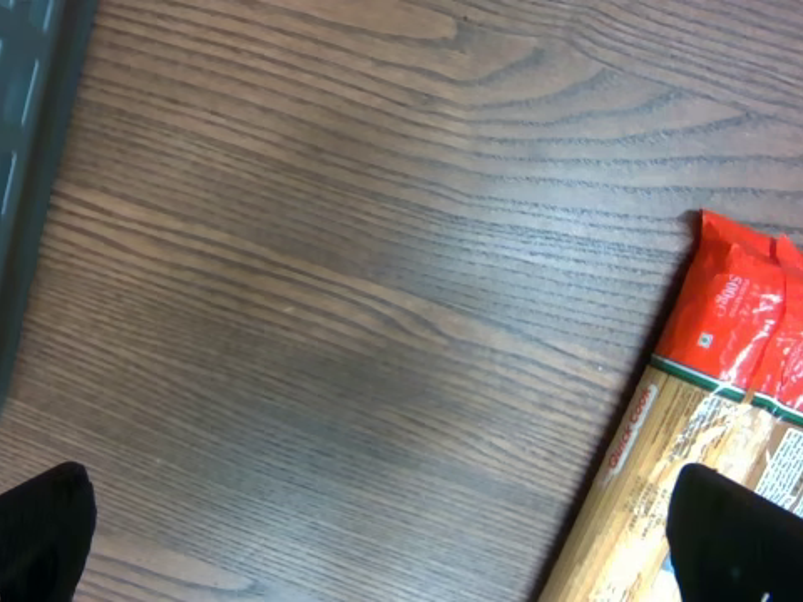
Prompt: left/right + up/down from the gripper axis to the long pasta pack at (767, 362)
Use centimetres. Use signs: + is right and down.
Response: [15.9, 4.5]

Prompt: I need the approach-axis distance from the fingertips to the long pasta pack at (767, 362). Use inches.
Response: 4.5

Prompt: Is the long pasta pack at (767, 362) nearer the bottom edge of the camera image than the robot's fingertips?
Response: no

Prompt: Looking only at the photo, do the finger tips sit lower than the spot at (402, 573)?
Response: no

